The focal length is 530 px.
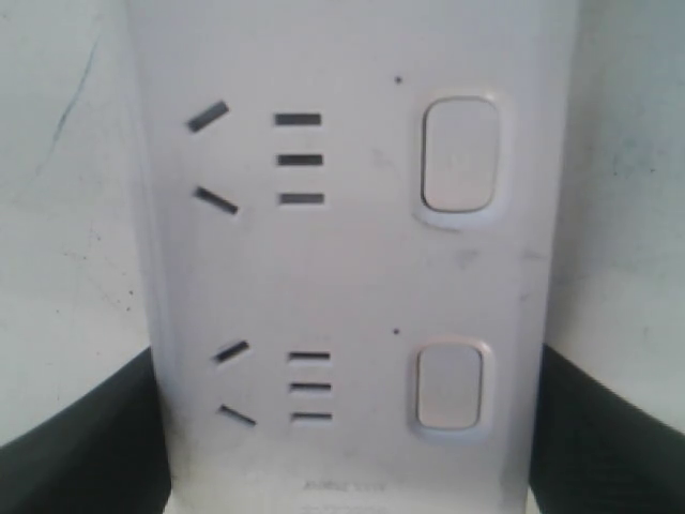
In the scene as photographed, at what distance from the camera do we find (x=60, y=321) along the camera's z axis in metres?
0.130

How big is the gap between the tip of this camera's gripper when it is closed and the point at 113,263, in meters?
0.060

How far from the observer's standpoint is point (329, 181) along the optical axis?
0.220 feet

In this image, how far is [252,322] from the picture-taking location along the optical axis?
7.6cm

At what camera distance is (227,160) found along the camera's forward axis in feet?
0.223

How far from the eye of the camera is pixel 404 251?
6.9 cm

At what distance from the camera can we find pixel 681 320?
107 millimetres

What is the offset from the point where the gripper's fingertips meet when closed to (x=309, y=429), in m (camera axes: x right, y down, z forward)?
(-0.006, -0.003, -0.041)

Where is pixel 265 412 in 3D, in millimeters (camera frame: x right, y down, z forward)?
(-12, 28, 82)

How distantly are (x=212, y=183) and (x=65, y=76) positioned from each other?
63 millimetres

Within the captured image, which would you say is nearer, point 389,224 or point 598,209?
point 389,224

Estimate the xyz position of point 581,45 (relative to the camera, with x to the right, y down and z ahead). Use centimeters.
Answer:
(4.3, -3.3, 9.4)

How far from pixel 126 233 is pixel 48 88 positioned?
0.034m

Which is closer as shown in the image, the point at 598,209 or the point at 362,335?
the point at 362,335

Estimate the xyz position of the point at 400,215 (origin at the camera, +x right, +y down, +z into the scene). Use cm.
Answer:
(0.8, -0.2, 6.8)

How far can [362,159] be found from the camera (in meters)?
0.066

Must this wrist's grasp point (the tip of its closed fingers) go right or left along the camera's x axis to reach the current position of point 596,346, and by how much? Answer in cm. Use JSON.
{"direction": "right", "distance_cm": 5.2}

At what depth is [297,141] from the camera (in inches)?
2.58

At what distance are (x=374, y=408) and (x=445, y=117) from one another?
4.8 centimetres

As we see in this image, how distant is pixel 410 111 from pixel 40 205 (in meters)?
0.096

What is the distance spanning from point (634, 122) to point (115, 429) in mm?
100

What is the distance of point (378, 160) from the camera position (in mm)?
66

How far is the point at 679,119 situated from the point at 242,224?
8.0cm

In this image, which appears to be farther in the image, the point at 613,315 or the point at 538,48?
the point at 613,315
